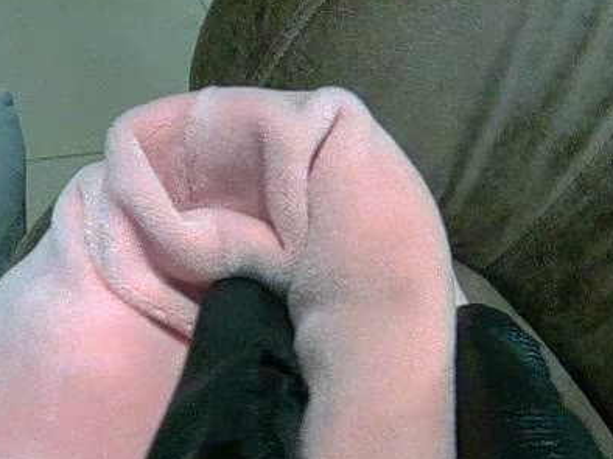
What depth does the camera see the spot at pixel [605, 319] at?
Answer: Around 0.527 m
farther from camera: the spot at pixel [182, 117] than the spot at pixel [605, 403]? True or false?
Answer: False
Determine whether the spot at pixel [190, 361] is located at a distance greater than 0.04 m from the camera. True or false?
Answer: True
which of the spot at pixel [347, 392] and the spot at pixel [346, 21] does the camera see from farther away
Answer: The spot at pixel [346, 21]
